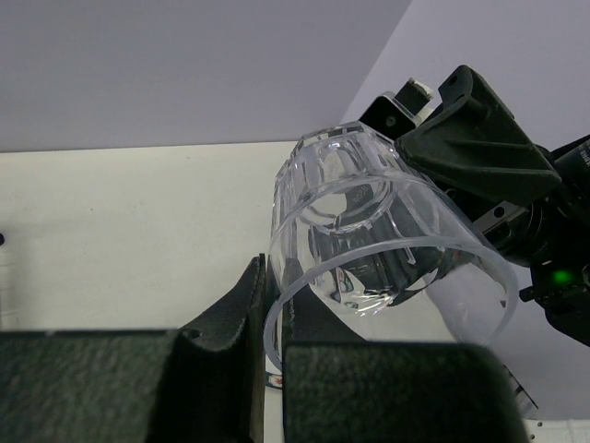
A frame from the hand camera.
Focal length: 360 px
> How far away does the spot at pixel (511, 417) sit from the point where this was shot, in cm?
Roughly 3.0 centimeters from the viewpoint.
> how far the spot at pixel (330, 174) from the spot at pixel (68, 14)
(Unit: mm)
Roughly 562 millimeters in a straight line.
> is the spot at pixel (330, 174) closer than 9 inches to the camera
Yes
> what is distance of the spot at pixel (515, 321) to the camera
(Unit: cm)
Around 72.2 centimeters.
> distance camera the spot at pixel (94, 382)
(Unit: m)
About 0.030 meters.
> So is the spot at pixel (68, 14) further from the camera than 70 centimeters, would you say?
No
